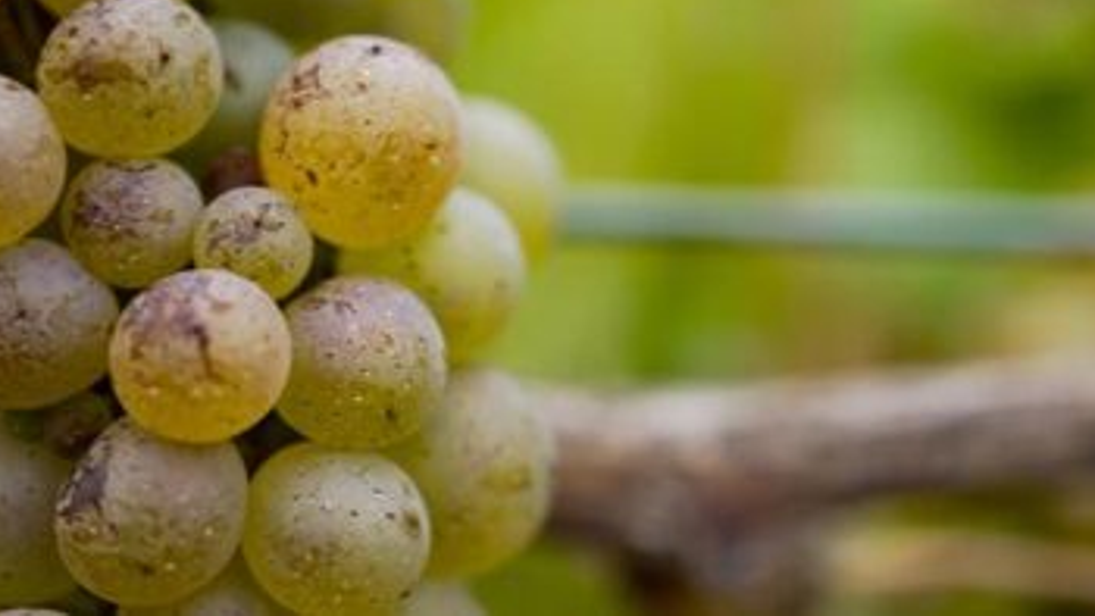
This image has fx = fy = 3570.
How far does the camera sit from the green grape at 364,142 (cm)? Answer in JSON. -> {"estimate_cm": 26}
